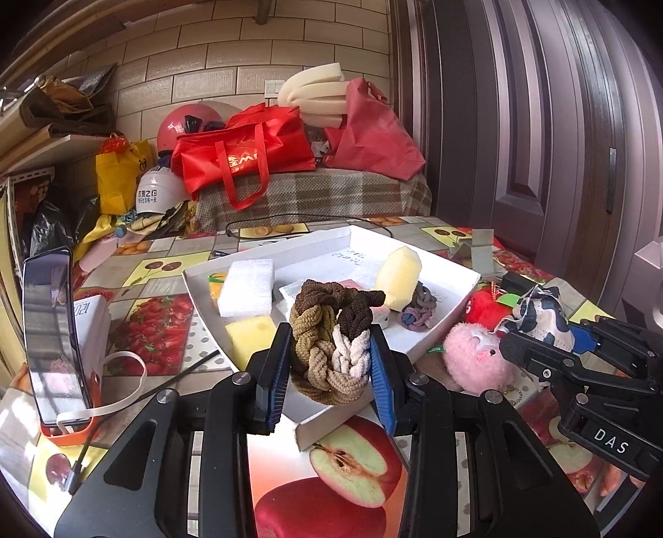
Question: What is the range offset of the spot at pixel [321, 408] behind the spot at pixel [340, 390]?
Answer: 7.6 centimetres

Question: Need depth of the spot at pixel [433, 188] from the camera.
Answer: 81.3 centimetres

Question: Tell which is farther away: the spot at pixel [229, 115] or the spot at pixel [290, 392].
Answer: the spot at pixel [229, 115]

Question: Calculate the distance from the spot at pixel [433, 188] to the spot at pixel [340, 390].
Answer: 87.1 centimetres

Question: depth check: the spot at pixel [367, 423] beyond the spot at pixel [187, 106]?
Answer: no

